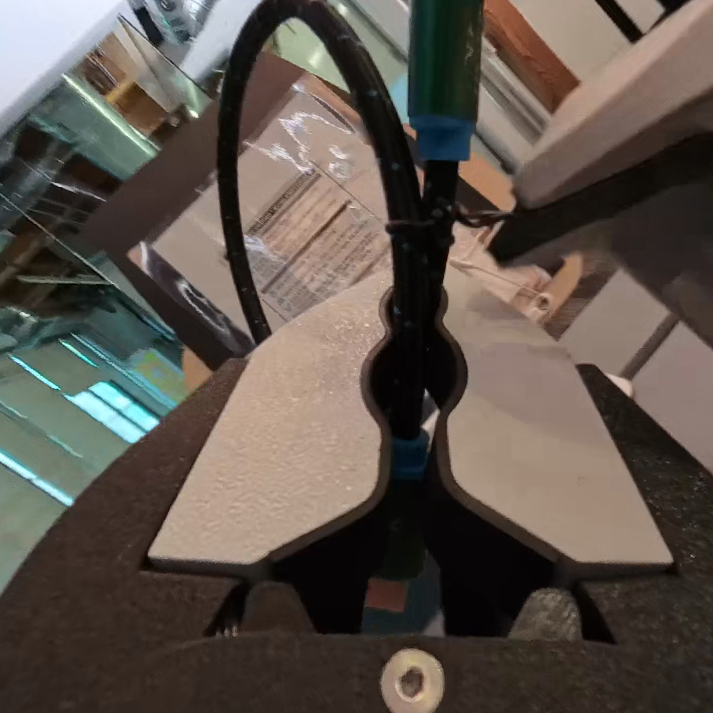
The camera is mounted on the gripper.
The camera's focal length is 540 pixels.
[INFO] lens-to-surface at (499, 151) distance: 4116mm
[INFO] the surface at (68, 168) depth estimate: 4702mm
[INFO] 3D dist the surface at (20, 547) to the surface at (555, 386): 5284mm
